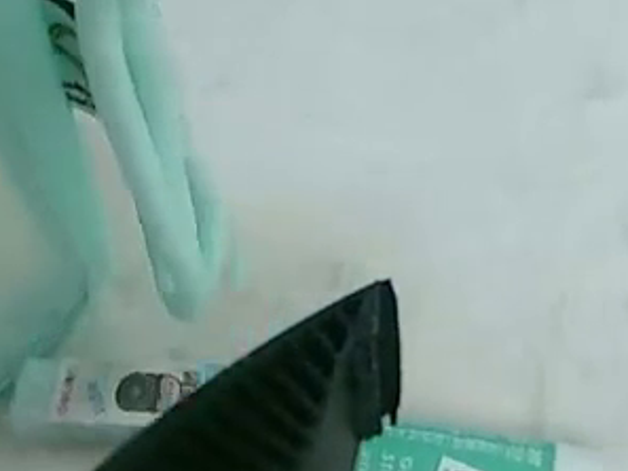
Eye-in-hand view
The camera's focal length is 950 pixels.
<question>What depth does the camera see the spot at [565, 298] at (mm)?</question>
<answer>246</answer>
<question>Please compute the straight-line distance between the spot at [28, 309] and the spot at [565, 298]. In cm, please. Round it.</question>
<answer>13</answer>
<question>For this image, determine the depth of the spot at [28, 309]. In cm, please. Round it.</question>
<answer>24</answer>
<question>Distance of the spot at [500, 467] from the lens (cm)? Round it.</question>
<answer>22</answer>
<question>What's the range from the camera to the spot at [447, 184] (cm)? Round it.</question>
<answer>27</answer>
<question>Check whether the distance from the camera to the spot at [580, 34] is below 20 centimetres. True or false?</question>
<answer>false</answer>
